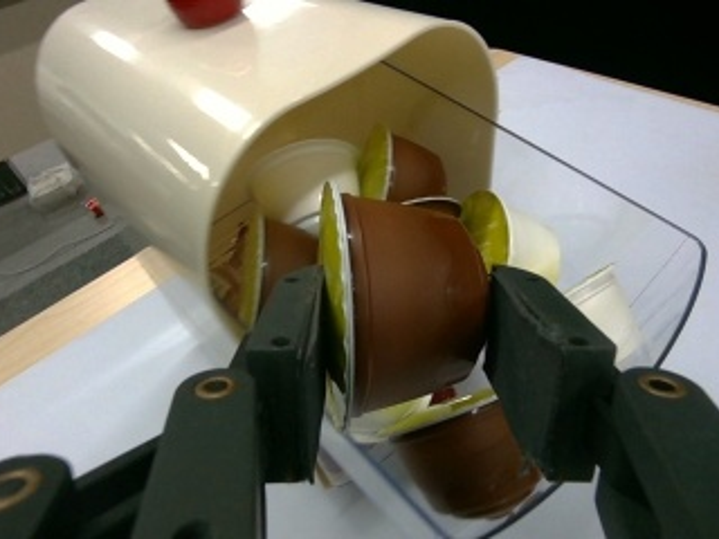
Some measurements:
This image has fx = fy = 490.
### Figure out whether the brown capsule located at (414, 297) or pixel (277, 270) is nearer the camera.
brown capsule located at (414, 297)

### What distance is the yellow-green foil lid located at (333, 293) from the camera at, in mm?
92

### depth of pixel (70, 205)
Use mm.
1747

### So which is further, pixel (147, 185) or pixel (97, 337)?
pixel (97, 337)

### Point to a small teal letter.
Small teal letter not visible

